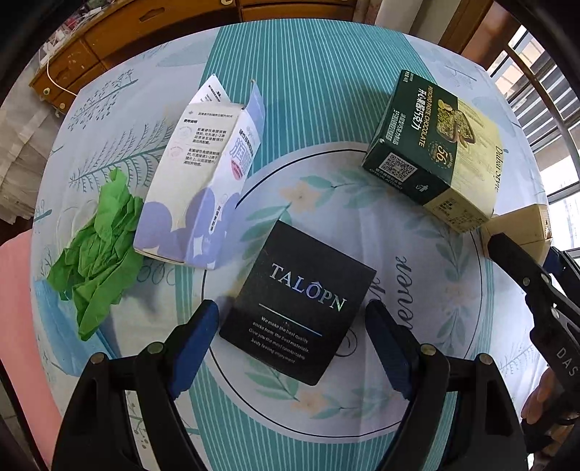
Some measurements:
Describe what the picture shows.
A black gripper reaches toward a dark box on a patterned table covering, with other small boxes and crumpled green and blue pieces around it.
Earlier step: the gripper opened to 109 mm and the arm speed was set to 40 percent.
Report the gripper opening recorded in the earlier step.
109 mm
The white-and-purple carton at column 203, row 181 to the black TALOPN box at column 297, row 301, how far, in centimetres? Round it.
7
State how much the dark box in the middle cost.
I can't tell its price from the photo.
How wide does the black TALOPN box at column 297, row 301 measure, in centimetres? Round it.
6
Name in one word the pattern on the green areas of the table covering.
Stripes
